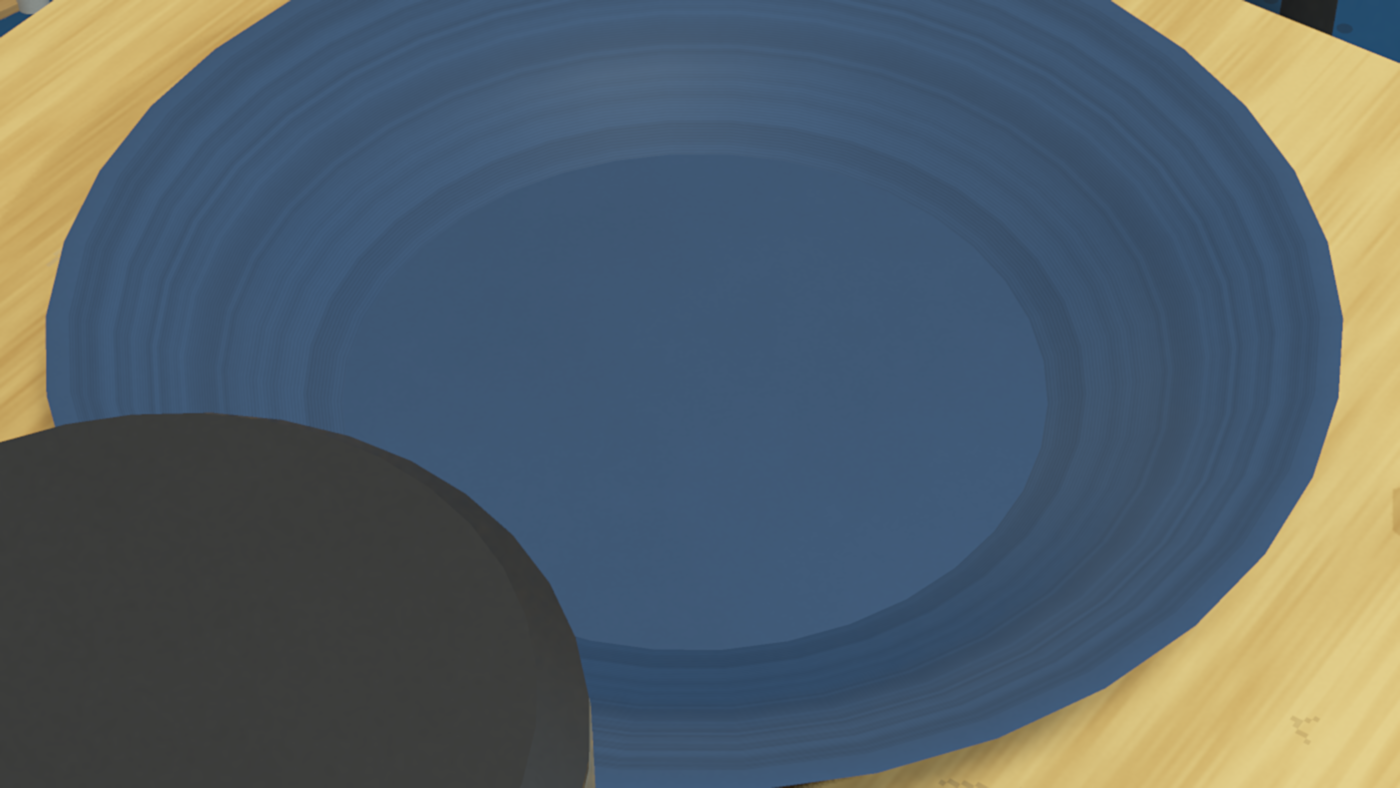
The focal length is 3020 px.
Weighing the plate seen at (750, 336) against the surface at (305, 459) for camera distance, the nearer is the surface at (305, 459).
The surface at (760, 418) is at a depth of 41.0 cm.
The depth of the surface at (1378, 412) is 41.5 cm.
The depth of the surface at (212, 151) is 42.8 cm.
